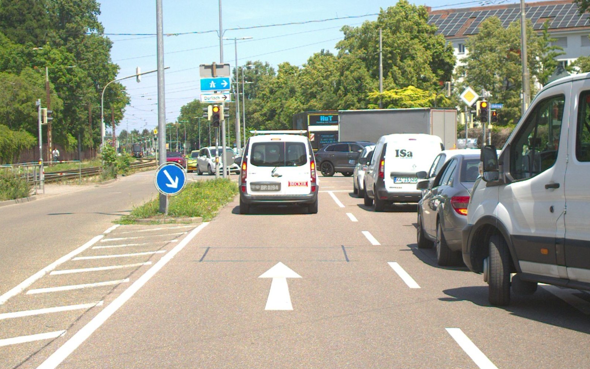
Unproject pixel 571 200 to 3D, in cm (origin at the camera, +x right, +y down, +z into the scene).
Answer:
(239, 14, 1094)

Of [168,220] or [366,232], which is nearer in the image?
[366,232]

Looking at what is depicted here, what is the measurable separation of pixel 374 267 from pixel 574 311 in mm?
4346

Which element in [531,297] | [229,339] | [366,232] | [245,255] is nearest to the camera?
[229,339]

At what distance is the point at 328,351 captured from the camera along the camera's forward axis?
9504mm

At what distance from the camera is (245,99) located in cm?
4944

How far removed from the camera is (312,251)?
723 inches

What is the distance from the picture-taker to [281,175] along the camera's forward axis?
1091 inches

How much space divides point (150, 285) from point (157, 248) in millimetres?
5088

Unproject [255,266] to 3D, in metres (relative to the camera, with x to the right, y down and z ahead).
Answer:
(-0.49, 1.03, 15.93)

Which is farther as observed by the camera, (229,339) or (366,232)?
(366,232)

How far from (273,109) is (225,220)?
24.0 m

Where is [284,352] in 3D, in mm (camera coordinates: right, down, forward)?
(-80, 1236, 9352)

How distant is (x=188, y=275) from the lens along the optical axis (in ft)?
48.8

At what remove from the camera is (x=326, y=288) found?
44.8ft

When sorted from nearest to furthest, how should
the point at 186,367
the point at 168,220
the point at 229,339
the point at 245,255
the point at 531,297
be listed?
1. the point at 186,367
2. the point at 229,339
3. the point at 531,297
4. the point at 245,255
5. the point at 168,220

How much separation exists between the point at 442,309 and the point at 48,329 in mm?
3752

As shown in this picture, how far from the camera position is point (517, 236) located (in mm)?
11624

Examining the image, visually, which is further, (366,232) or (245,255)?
(366,232)

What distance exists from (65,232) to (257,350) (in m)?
14.1

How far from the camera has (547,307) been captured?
12.3 m

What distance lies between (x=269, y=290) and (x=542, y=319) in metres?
3.27

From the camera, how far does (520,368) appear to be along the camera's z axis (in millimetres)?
8779
